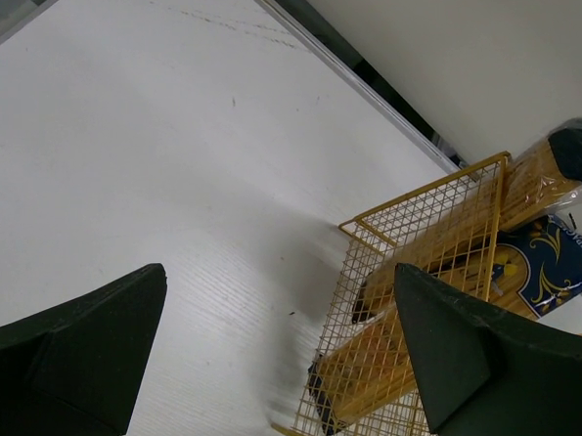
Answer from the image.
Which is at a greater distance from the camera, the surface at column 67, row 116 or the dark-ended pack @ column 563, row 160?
the surface at column 67, row 116
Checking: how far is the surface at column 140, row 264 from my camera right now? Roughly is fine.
about 37 centimeters
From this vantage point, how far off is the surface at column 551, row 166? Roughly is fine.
about 26 centimeters
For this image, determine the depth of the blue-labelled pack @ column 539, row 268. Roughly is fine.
about 28 centimeters
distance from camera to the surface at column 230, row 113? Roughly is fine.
about 46 centimeters
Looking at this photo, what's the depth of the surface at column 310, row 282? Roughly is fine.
about 46 centimeters
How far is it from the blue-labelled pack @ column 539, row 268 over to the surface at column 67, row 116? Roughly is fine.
about 43 centimeters
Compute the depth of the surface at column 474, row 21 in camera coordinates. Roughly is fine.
about 52 centimeters
